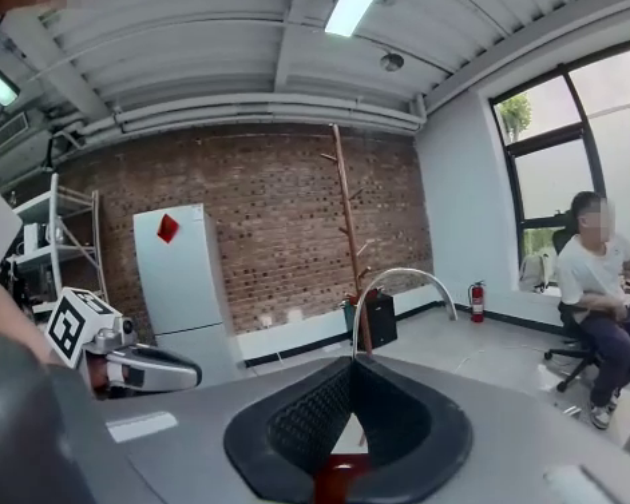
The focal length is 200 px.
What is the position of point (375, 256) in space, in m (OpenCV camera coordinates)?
(0.702, 0.046, 2.289)

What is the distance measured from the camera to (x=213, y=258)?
155.0cm

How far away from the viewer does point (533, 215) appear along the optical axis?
51.49 inches

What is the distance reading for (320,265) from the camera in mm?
2146

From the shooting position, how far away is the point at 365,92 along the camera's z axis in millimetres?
2023

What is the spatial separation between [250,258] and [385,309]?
1419mm

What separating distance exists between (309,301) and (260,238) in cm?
81.9

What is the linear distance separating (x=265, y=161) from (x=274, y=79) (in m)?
0.860

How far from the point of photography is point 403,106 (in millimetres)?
2200

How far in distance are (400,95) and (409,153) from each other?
2.564 feet

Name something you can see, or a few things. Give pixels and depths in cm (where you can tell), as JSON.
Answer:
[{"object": "metal hook", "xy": [419, 273]}, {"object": "brick wall", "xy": [269, 226], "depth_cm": 203.9}]

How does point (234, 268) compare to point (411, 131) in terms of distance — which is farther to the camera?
point (411, 131)

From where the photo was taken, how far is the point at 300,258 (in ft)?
6.900

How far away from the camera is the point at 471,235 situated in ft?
6.140

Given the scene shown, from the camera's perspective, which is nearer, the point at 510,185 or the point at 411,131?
the point at 510,185

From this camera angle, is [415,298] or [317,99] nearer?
[317,99]

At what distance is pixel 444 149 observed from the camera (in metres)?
2.014

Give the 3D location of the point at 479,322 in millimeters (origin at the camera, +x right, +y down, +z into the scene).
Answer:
(1777, 793, 1685)
